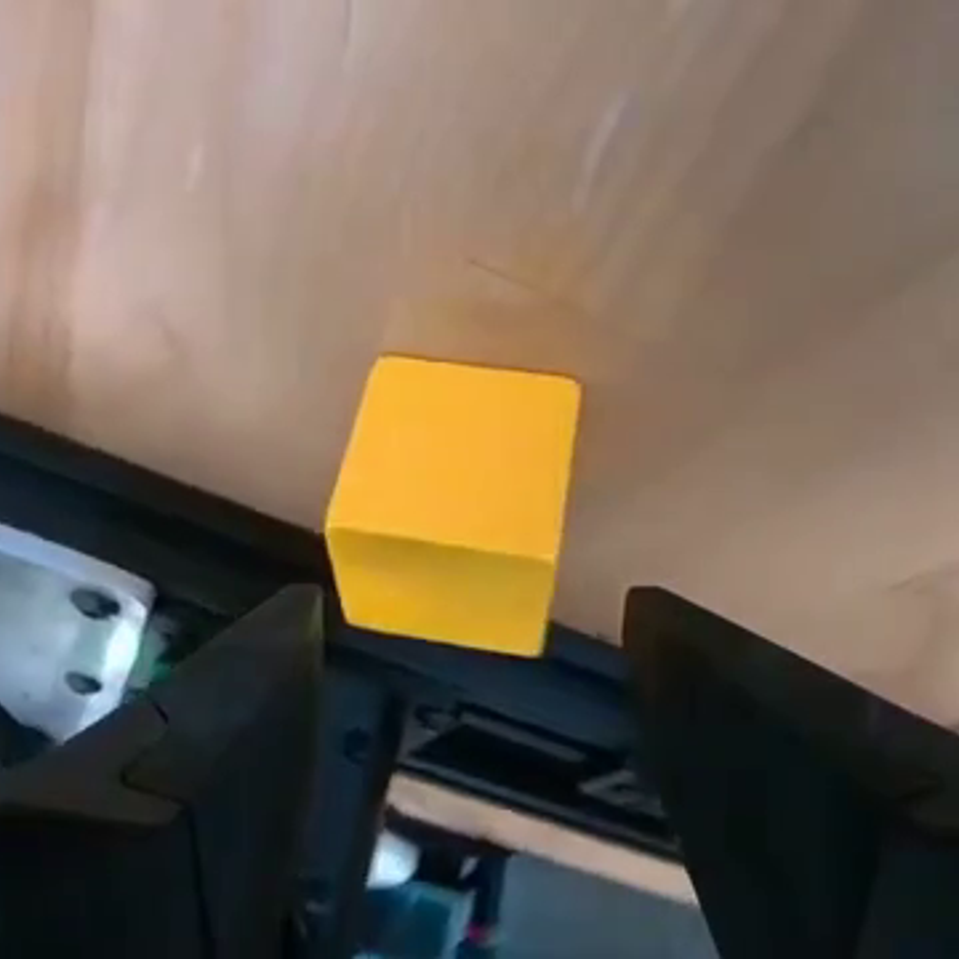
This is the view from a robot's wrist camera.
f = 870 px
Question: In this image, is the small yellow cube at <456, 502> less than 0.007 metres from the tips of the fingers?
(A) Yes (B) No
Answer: B

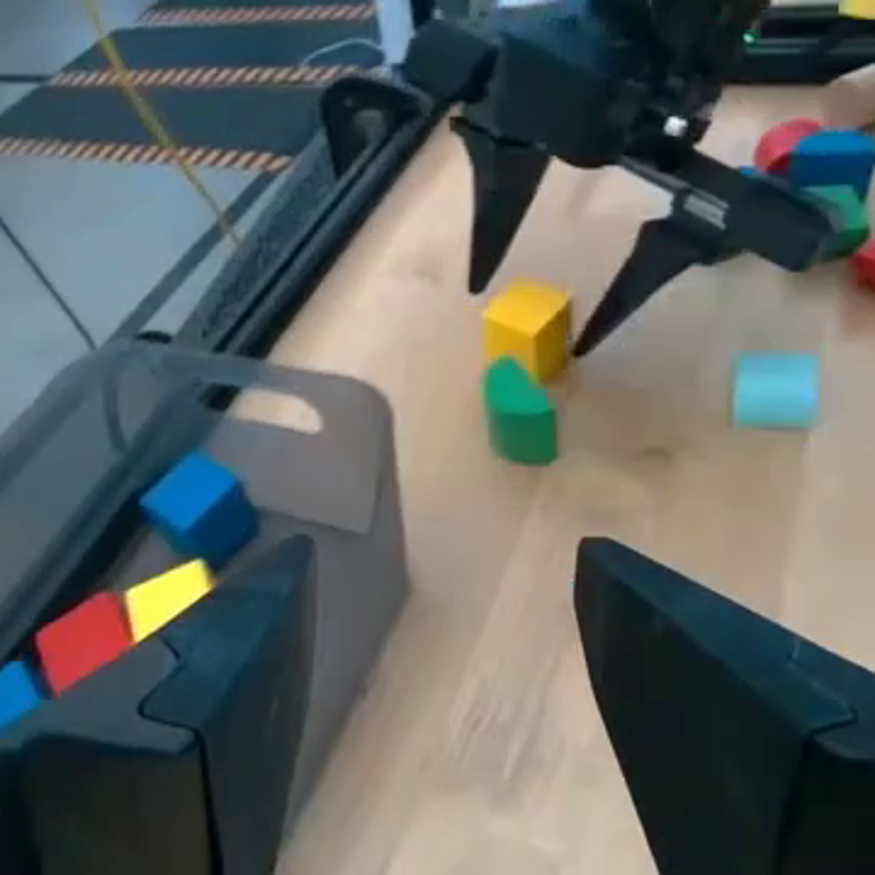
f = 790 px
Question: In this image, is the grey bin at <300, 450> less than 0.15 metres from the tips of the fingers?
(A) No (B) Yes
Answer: A

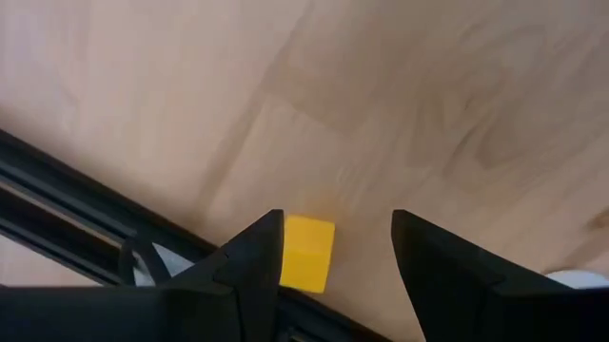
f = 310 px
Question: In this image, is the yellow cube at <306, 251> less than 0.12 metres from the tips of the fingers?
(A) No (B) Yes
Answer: B

